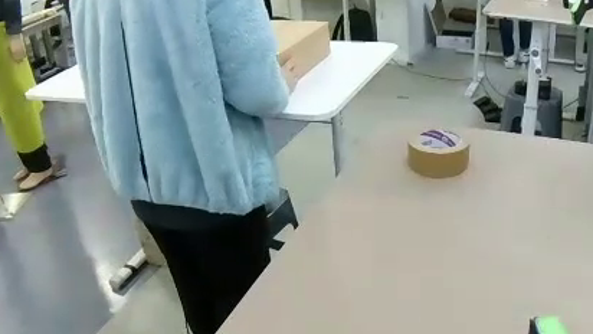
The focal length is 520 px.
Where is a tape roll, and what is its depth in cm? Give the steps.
Position in the image: (439, 151)
Edges: (408, 154), (469, 154)
Span in pixels = 469 − 408 = 61 px
True span ≈ 10.6 cm
Depth = focal length × true span ÷ span in pixels = 520 × 10.6 ÷ 61 = 90.4 cm
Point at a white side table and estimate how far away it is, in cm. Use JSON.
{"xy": [344, 77], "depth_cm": 136.9}
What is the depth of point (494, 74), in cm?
393.6
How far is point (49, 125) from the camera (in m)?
3.550
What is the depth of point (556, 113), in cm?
237.9
